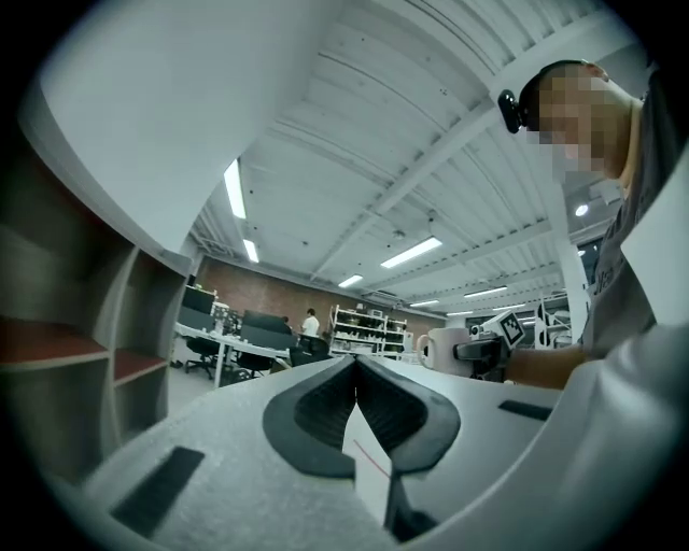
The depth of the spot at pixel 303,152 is 4.9 feet.
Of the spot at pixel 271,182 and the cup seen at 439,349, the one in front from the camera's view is the cup seen at 439,349.
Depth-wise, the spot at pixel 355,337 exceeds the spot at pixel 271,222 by 6.1 feet.
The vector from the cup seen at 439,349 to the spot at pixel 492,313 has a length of 18.5 feet.
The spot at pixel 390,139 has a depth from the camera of 4.1 feet.
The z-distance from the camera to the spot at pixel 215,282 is 13.2 feet.
